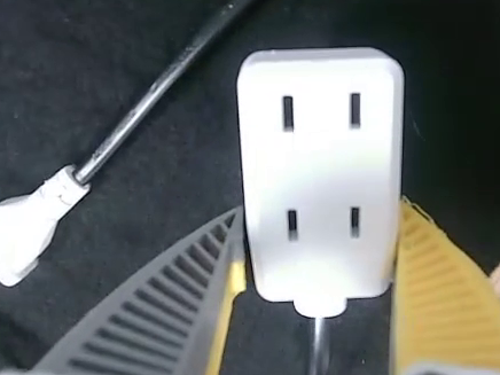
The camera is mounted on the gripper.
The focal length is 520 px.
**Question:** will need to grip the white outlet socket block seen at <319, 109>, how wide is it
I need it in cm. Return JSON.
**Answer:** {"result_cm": 3.2}

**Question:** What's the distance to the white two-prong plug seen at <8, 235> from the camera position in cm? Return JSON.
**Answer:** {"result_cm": 15.4}

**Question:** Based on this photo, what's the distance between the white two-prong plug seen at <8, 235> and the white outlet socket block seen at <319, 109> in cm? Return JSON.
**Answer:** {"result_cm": 10.8}

